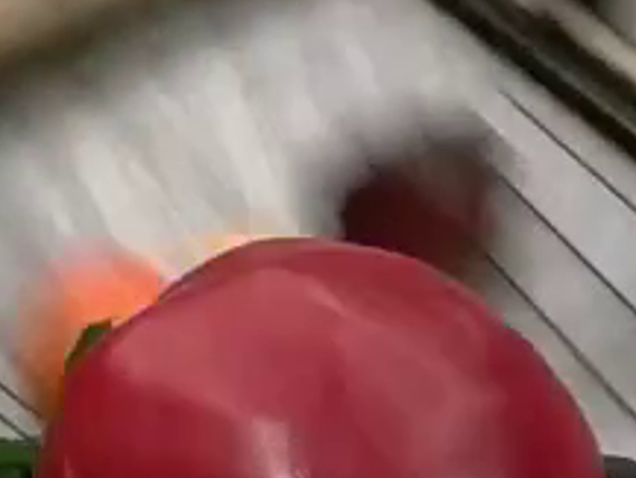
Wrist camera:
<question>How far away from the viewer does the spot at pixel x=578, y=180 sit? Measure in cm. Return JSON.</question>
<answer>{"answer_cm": 43.9}</answer>
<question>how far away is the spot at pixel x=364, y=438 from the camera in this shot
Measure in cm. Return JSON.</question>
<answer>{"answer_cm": 8.2}</answer>
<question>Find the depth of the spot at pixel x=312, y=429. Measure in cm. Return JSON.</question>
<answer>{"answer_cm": 8.2}</answer>
